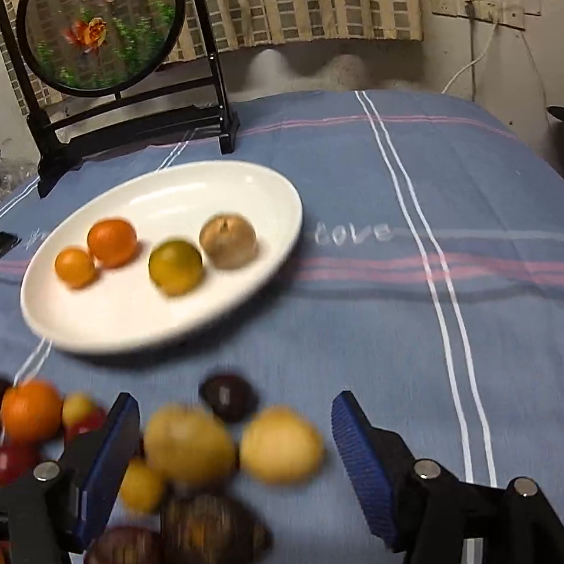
- What's the grasp width for the green-yellow fruit near column 176, row 267? Measure in inches.
= 1.6
- What's the grasp width for the tan fruit near column 229, row 240? Measure in inches.
= 1.6
- Tell me the distance from the viewpoint to the tan fruit near column 229, row 240. Measure in inches.
= 10.4
- Estimate the distance that separates the green-yellow fruit near column 176, row 267 and the dark framed round screen near column 102, row 40. Measure in inches.
= 18.3
